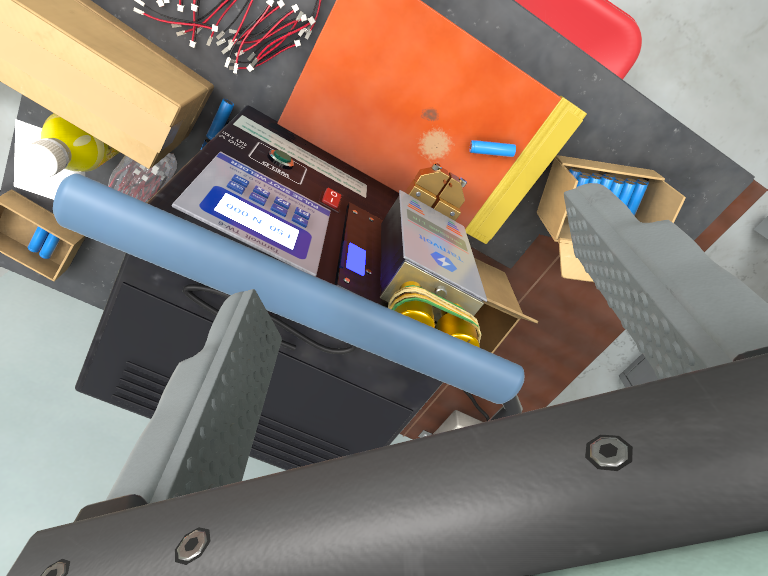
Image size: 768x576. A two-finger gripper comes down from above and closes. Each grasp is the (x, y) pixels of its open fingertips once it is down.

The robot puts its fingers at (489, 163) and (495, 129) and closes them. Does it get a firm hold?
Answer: Yes

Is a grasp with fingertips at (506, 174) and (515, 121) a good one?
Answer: Yes

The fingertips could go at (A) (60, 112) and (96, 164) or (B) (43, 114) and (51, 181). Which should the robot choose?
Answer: B

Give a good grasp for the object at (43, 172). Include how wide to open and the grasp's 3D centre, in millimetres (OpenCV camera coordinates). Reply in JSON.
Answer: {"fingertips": [[37, 126], [76, 175]], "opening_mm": 55, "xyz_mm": [-329, -137, 526]}

